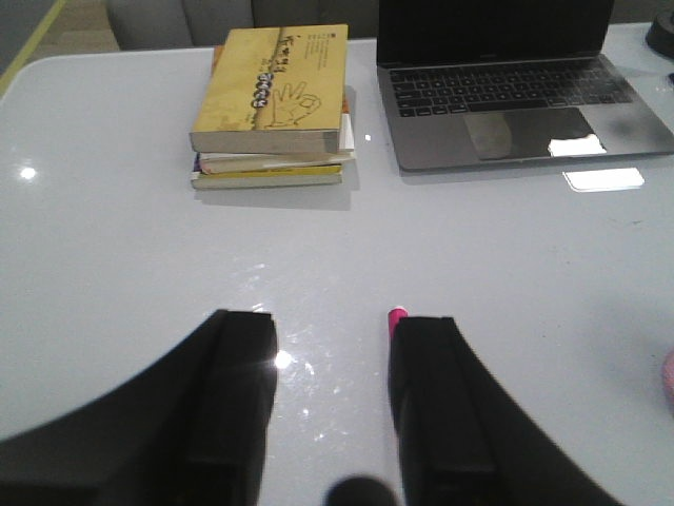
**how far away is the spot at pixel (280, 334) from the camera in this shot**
41.4 cm

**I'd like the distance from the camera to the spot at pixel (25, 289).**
45.0 cm

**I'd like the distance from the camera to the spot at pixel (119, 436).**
6.8 cm

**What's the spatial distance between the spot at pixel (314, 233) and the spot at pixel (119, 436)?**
42.1 cm

